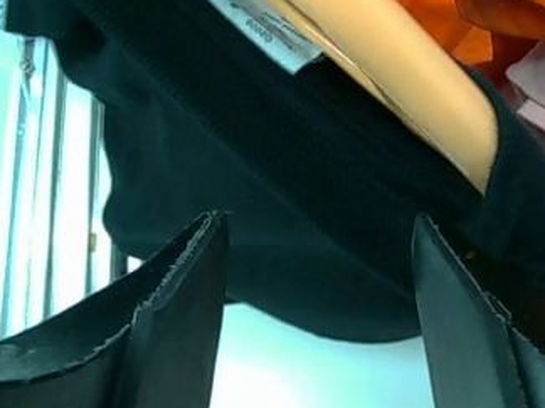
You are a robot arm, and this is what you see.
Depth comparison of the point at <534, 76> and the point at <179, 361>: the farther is the point at <534, 76>.
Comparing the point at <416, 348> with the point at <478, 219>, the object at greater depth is the point at <416, 348>.
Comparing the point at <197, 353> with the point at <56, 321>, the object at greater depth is the point at <197, 353>.
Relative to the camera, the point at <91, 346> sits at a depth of 8.1cm.
